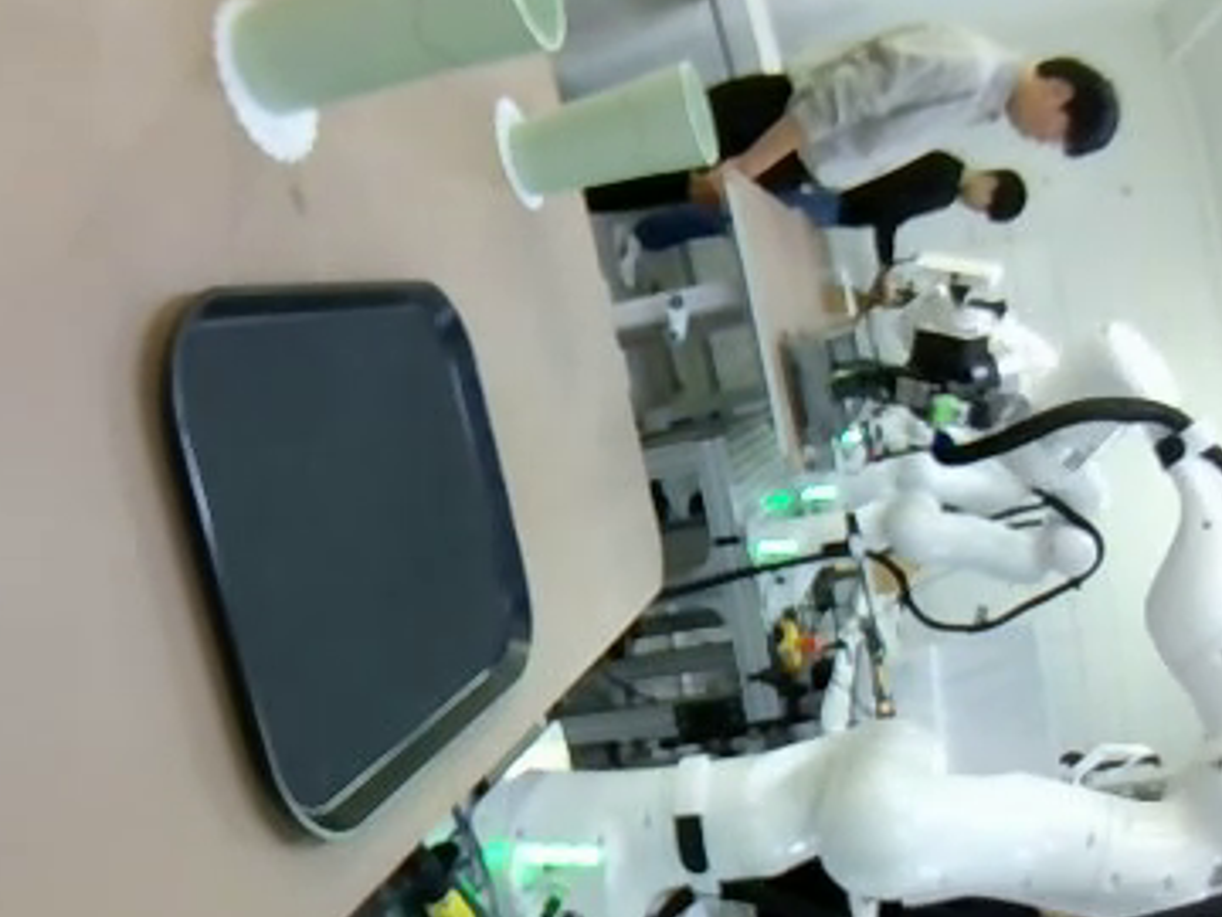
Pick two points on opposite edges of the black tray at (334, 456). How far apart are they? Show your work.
Actual size ≈ 26.2 cm
Edges: (295, 288), (412, 777)
Apparent size = √((412 − 295)² + (777 − 288)²) = 503 px
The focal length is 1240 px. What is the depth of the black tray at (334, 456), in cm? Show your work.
Distance = focal length × actual size ÷ apparent size = 1240 × 26.2 ÷ 503 = 64.6 cm
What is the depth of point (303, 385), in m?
0.620
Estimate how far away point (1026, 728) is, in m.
2.468
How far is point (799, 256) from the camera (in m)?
2.631
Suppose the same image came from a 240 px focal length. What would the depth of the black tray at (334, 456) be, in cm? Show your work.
Distance = focal length × actual size ÷ apparent size = 240 × 26.2 ÷ 503 = 12.5 cm
